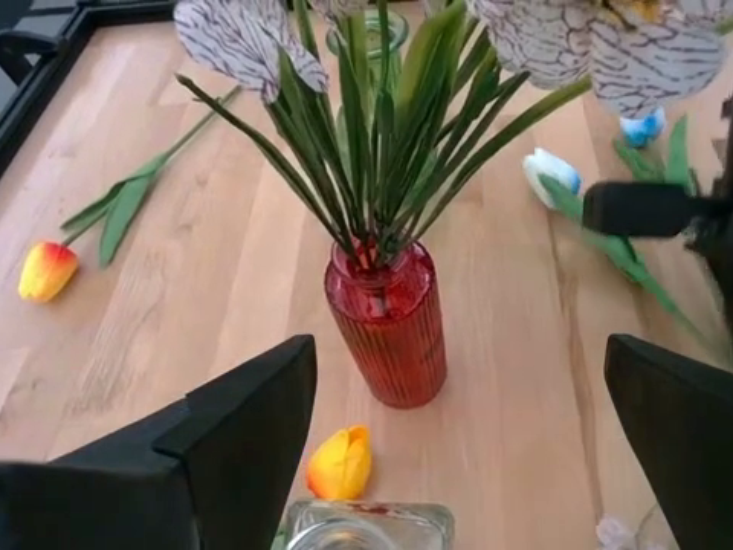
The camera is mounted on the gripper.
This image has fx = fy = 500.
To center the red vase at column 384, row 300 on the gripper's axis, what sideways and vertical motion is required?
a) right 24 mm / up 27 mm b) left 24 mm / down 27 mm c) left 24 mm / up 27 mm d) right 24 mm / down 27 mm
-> b
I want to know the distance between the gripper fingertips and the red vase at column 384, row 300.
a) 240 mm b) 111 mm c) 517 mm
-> b
